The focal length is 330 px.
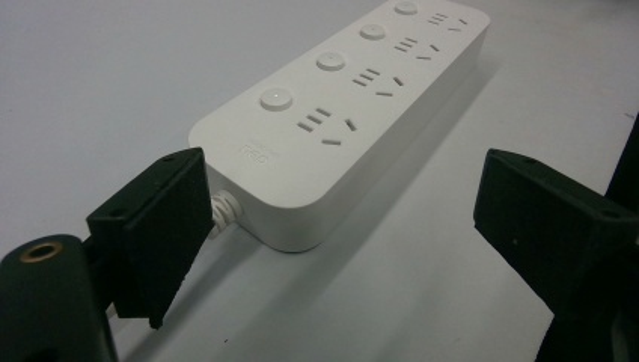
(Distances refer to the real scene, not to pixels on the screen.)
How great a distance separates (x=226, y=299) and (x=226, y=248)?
22mm

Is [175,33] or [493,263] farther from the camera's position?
[175,33]

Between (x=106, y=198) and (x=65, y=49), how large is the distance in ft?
0.547

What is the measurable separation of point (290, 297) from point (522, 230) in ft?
0.263

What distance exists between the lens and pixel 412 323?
4.56 inches

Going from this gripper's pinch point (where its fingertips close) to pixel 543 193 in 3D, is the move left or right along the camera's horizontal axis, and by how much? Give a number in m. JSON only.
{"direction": "right", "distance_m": 0.042}

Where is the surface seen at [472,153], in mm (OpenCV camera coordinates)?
(81, -15, 172)

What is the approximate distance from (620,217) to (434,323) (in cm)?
7.0

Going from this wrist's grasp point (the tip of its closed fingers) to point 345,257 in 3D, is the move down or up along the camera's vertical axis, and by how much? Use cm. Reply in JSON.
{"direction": "down", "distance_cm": 2.9}

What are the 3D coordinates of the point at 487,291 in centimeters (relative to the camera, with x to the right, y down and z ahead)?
(6.4, 4.2, 12.3)

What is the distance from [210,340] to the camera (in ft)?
0.369

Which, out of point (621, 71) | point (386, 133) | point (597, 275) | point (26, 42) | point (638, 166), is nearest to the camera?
point (597, 275)

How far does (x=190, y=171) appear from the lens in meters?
0.087

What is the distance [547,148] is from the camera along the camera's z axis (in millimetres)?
174

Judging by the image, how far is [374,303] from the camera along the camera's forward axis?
12.0 cm

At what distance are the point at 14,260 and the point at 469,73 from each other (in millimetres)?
243

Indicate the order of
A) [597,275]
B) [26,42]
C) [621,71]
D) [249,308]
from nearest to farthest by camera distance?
1. [597,275]
2. [249,308]
3. [621,71]
4. [26,42]

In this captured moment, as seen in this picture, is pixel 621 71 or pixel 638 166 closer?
pixel 638 166

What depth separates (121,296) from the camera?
0.068m

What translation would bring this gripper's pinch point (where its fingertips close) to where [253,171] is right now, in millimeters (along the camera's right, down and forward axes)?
(-35, -6, 11)

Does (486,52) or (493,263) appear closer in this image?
(493,263)

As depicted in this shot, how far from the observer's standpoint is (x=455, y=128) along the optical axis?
185mm

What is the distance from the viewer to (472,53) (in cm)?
20.2

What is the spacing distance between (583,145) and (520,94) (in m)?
0.050

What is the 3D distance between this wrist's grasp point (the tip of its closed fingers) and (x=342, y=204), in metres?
0.026

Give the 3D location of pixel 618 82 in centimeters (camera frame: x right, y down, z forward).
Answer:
(19.9, -6.6, 21.7)

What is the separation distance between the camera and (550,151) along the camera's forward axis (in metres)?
0.173
